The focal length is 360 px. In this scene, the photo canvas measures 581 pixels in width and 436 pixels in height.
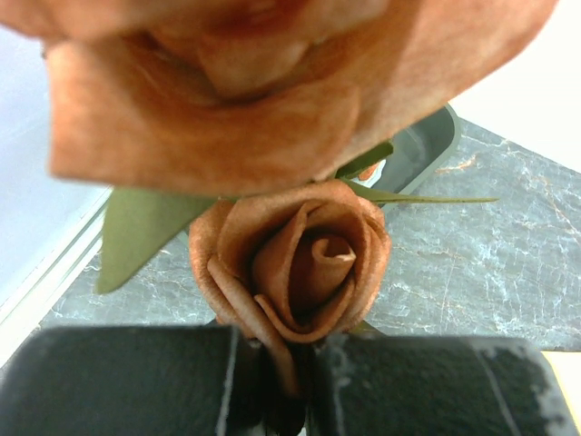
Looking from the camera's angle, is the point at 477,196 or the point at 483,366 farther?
the point at 477,196

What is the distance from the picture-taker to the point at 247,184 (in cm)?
6.6

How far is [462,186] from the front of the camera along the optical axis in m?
0.466

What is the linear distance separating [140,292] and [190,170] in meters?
0.357

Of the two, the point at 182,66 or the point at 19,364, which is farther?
the point at 182,66

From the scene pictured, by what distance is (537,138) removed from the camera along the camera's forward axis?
19.92 inches

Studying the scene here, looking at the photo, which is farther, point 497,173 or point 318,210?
point 497,173

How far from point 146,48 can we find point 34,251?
1.447 ft

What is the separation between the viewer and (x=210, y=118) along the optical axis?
0.216 feet

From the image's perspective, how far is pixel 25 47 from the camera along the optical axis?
0.293 meters

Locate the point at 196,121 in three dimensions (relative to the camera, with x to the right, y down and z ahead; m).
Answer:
(-0.018, -0.018, 0.065)

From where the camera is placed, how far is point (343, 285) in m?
0.085

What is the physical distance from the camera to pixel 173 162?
6.2cm

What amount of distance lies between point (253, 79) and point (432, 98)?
0.033 m

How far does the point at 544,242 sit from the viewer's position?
44.2cm

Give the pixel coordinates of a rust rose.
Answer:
[291,260]

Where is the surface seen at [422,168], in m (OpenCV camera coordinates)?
(0.163, -0.065, 0.455)
